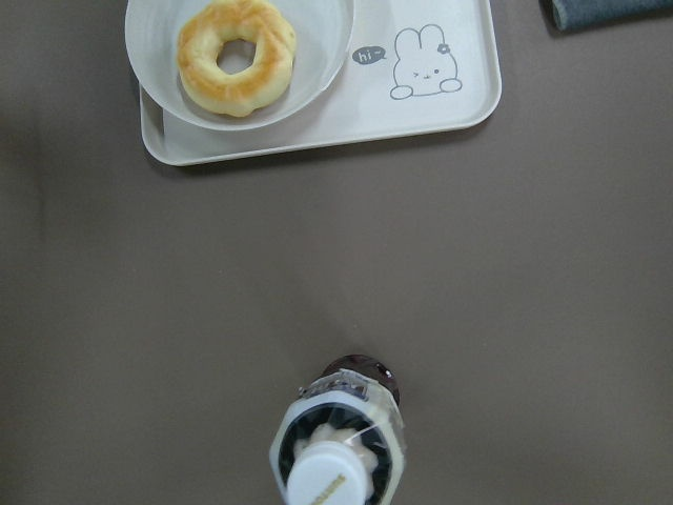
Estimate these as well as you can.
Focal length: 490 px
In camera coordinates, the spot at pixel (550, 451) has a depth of 37 cm.
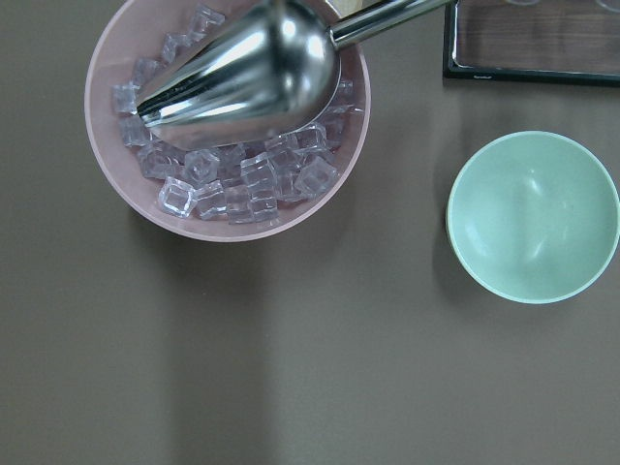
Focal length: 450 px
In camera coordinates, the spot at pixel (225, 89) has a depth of 31 cm.
